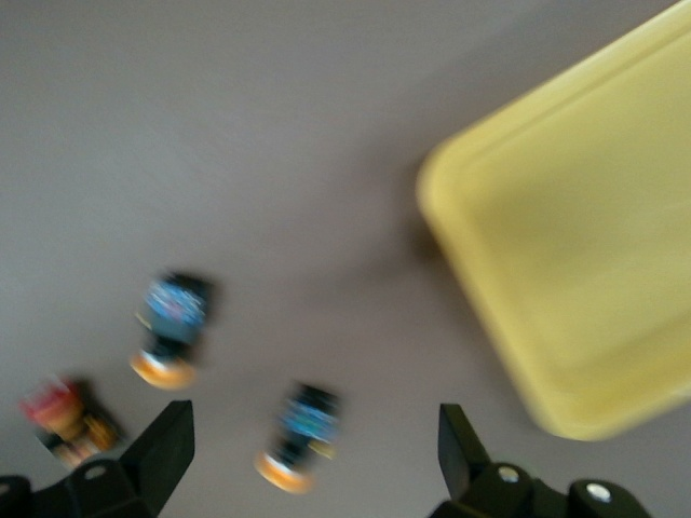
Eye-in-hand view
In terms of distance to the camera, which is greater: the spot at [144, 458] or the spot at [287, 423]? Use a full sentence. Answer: Depth comparison of the spot at [144, 458] and the spot at [287, 423]: the farther is the spot at [287, 423].
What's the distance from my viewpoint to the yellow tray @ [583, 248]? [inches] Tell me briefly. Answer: The depth at the yellow tray @ [583, 248] is 12.2 in.
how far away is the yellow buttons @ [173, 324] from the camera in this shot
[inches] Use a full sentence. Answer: Along the camera's viewing axis, the yellow buttons @ [173, 324] are 12.4 in out.
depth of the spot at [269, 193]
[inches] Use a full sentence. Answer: Seen from the camera, the spot at [269, 193] lies at a depth of 11.8 in.
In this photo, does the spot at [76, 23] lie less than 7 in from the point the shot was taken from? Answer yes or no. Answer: no
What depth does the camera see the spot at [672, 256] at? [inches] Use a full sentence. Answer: The range from the camera to the spot at [672, 256] is 12.2 in.
